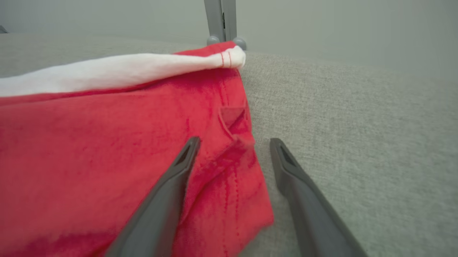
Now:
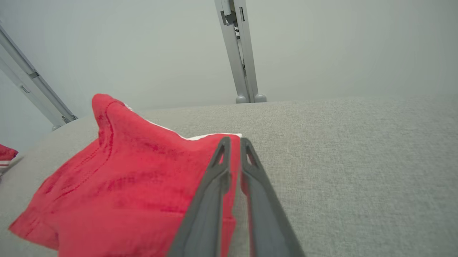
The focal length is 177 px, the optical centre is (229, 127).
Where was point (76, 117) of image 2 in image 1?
[6, 30]
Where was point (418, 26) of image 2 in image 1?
out of view
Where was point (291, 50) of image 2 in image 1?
out of view
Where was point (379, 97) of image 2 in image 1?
[400, 74]
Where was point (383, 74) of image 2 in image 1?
[397, 41]
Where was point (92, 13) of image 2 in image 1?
out of view
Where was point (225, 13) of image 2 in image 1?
out of view
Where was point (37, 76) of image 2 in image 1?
out of view
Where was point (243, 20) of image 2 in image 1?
out of view
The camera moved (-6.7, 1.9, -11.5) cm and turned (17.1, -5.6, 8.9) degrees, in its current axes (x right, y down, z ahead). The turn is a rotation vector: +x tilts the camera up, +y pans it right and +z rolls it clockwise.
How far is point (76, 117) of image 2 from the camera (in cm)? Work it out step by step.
In image 1: (6, 30)
Lens distortion: too large to triangulate
Depth ≈ 96.9 cm
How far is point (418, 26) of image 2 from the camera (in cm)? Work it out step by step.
In image 1: out of view, so can't triangulate
Depth ≈ 39.3 cm
